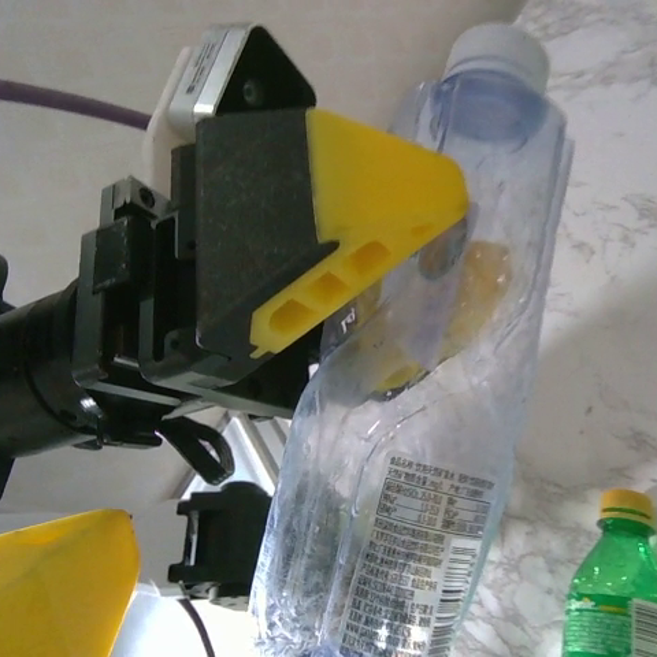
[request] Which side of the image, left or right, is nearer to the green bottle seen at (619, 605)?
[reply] right
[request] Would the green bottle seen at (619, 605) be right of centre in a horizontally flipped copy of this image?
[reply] no
